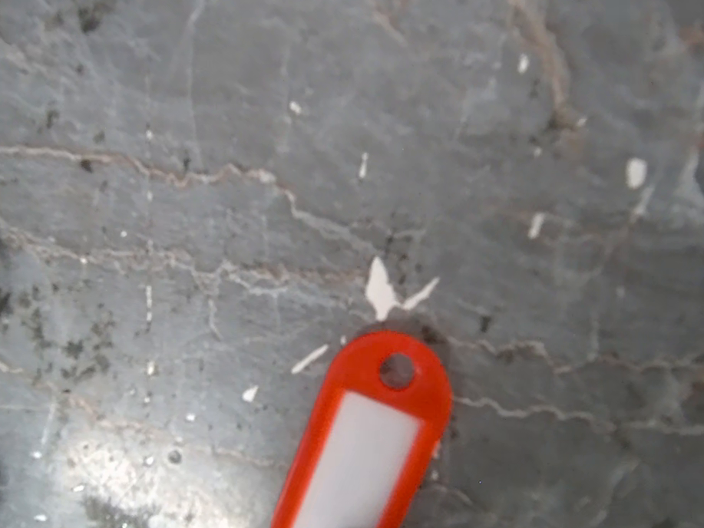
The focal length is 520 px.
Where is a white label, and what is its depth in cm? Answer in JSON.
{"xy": [368, 440], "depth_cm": 9.0}
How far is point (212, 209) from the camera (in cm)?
9.2
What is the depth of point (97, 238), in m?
0.097
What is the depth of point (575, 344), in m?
0.086
